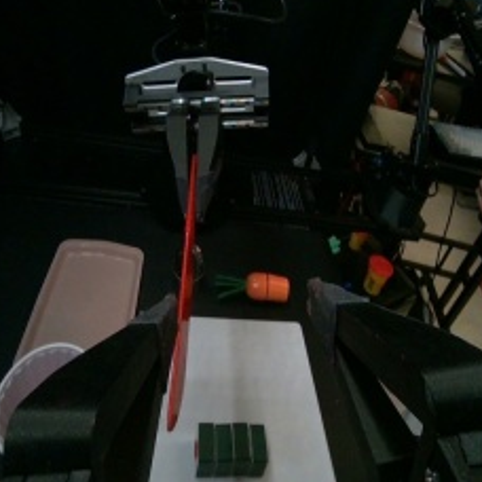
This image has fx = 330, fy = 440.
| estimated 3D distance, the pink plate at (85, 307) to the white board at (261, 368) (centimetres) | 28 |
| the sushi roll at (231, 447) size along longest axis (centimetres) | 8 |
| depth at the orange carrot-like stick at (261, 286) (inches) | 22 |
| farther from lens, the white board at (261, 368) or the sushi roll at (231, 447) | white board |
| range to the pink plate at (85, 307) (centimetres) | 51 |
